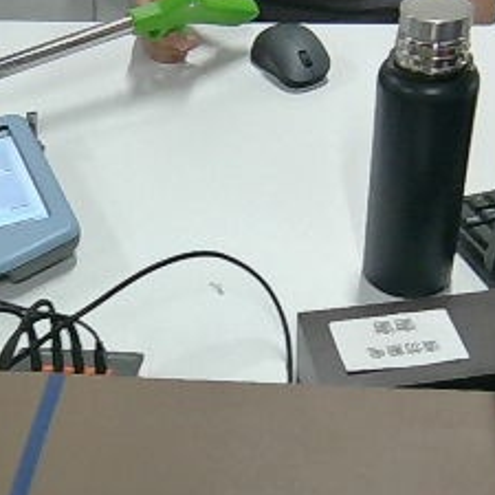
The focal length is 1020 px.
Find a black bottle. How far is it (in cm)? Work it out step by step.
Position in the image: (430, 80)
Edges: (374, 137), (467, 150)
Span in pixels = √((467 − 374)² + (150 − 137)²) = 94 px
Actual span ≈ 6.7 cm
Distance from the camera = focal length × actual span / span in pixels = 1020 × 6.7 / 94 = 72.7 cm
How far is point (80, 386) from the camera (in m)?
0.58
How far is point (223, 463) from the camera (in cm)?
53.7
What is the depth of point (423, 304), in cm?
68.6
